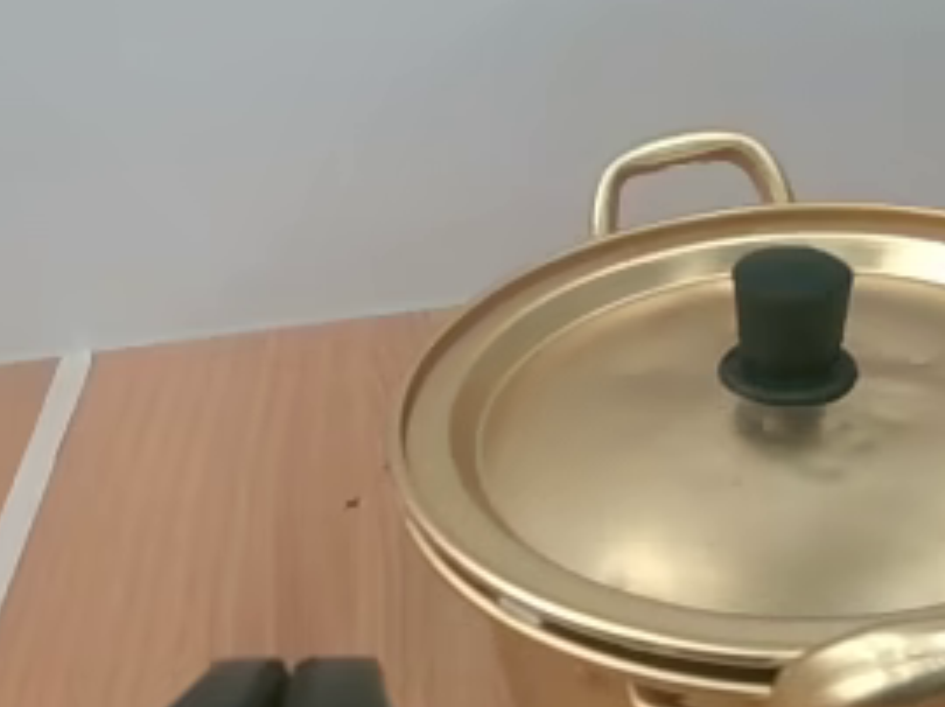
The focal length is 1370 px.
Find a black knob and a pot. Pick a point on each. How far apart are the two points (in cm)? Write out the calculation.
Black knob: pixel (789, 362), depth ≈ 27.2 cm
Pot: pixel (820, 502), depth ≈ 25.4 cm
Offset in the image plane ≈ 2.7 cm
Depth offset = 27.2 − 25.4 = 1.8 cm
Total distance = √(offset in the image plane² + depth offset²) = √(2.7² + 1.8²) = 3.2 cm
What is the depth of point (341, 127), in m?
0.458
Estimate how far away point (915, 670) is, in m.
0.197
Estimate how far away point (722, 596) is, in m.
0.239
